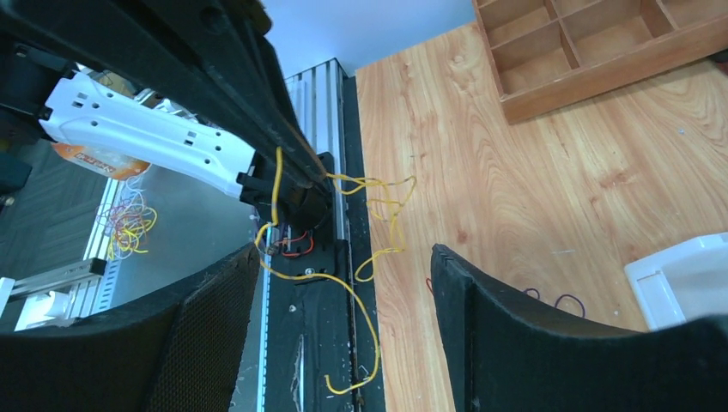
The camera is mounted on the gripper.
Query: Relative to my gripper, is the wooden tray near (572, 47) on the left or the right? Tell me briefly.
Result: right
Query: How far forward of the tool tip is the wooden tray near (572, 47), along the tool axis? Tell me briefly.
Result: Something like 32.3 centimetres.
